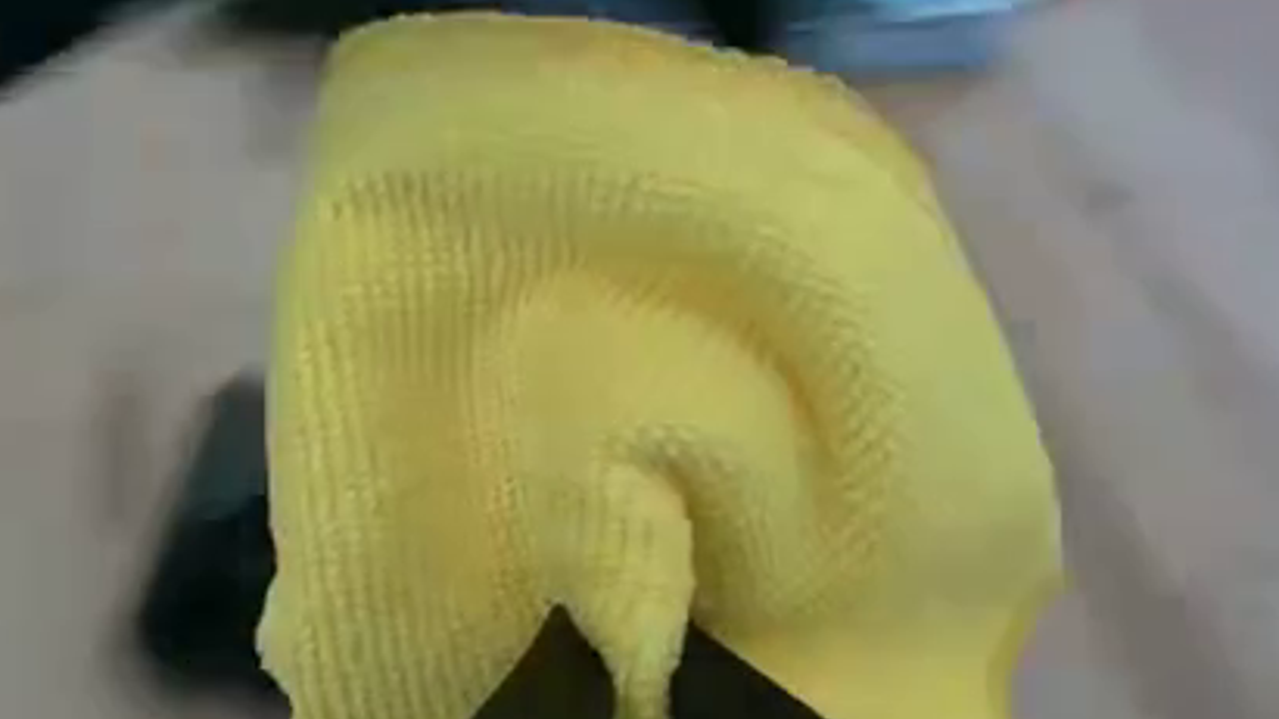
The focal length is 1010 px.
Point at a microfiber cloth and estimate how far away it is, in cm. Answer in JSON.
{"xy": [651, 409], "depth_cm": 9.2}
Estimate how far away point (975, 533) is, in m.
0.103
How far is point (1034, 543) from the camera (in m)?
0.108
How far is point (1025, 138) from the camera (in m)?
0.308
